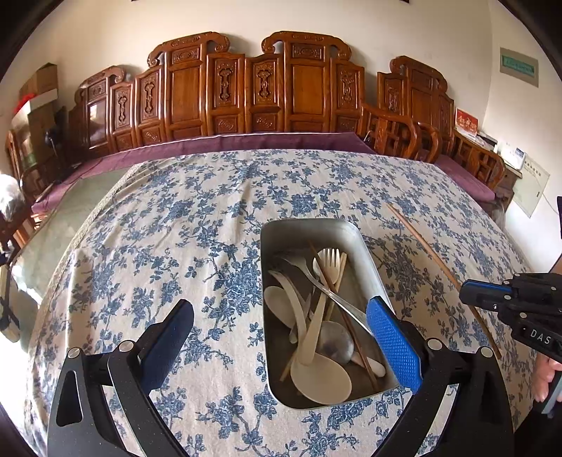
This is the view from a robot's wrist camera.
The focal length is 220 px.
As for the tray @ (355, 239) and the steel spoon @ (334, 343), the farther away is the tray.
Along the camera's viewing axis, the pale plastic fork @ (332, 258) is 26.7 centimetres out.
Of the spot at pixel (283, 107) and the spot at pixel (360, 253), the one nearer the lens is the spot at pixel (360, 253).
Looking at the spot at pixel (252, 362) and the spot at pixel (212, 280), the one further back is the spot at pixel (212, 280).
